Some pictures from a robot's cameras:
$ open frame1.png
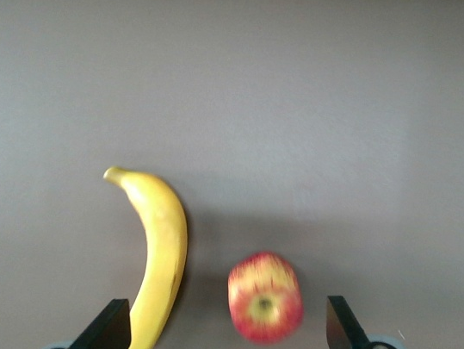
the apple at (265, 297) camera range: 28 centimeters
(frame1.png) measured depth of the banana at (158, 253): 31 centimeters
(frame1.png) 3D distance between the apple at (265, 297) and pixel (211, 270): 7 centimeters
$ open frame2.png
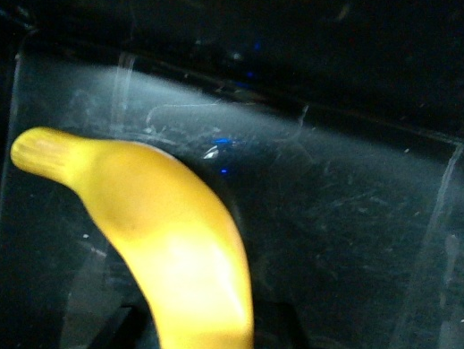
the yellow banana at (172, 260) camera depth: 11 centimeters
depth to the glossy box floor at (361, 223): 14 centimeters
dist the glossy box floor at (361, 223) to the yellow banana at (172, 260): 8 centimeters
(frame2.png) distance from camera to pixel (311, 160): 14 centimeters
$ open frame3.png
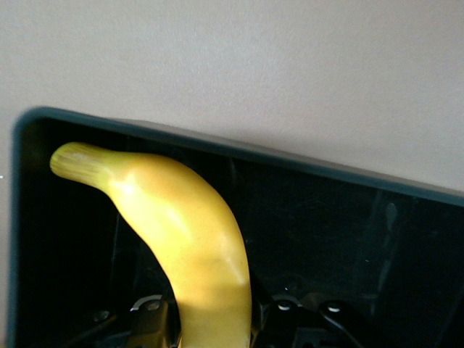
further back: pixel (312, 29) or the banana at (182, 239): pixel (312, 29)
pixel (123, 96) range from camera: 20 centimeters
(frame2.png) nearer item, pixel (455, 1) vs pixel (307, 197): pixel (455, 1)
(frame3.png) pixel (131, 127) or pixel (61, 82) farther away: pixel (61, 82)
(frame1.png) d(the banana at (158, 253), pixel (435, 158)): 28 centimeters
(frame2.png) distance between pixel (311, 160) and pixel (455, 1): 8 centimeters
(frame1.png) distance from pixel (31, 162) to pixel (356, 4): 37 centimeters
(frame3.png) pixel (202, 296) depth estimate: 11 centimeters
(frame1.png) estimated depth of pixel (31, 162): 36 centimeters
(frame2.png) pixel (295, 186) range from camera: 14 centimeters
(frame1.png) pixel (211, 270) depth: 34 centimeters
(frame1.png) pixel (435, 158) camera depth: 31 centimeters
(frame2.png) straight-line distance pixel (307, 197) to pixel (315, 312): 5 centimeters
